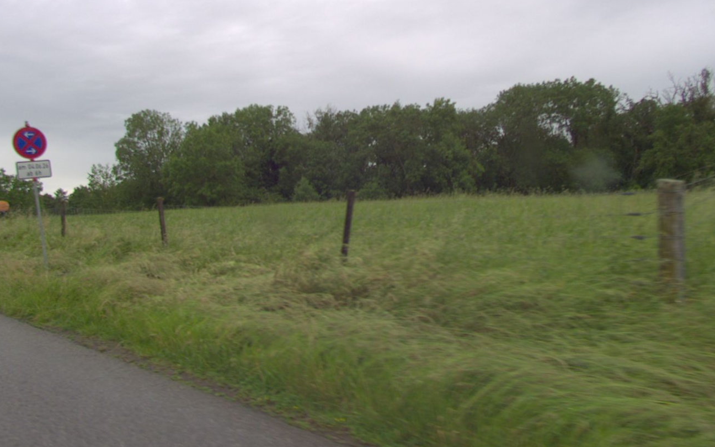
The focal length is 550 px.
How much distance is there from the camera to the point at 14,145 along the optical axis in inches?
376

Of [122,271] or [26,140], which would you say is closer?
[122,271]

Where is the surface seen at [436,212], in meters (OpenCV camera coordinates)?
(1.80, -0.25, 12.85)

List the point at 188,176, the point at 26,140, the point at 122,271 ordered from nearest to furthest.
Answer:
the point at 122,271
the point at 26,140
the point at 188,176

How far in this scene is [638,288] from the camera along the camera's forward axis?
16.7 ft

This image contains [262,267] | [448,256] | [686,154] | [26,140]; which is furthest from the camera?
[686,154]

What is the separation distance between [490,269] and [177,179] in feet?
227

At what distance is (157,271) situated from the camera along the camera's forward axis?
8451 mm

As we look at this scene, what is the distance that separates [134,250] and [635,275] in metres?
8.89

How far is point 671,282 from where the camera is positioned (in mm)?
4822

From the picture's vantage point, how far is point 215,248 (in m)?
8.58

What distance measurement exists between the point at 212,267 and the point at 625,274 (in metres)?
5.43

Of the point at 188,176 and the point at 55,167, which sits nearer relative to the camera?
the point at 55,167

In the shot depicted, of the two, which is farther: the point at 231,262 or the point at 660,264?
the point at 231,262

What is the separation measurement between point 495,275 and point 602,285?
4.21 ft

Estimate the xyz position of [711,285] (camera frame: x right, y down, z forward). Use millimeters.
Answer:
(3006, 506, 4914)

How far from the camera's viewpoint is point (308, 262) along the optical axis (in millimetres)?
7215

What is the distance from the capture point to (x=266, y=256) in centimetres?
804

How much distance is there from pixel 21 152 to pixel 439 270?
8.11 meters

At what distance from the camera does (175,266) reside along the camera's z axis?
8.68 metres

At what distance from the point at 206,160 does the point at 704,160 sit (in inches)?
2445

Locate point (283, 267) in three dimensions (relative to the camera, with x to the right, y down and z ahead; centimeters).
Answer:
(-101, 58, 746)

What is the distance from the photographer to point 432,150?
79.9 meters
